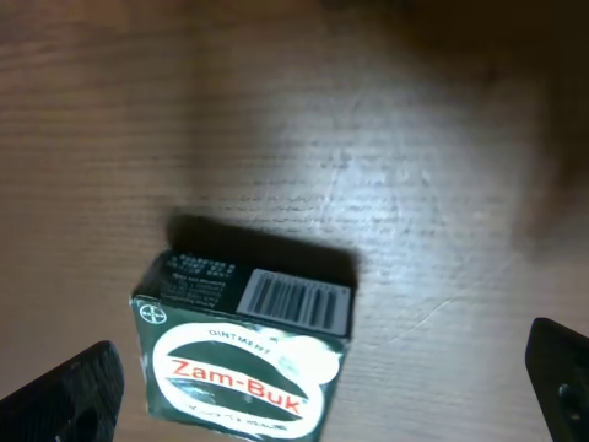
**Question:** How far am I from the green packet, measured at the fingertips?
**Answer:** 2.4 cm

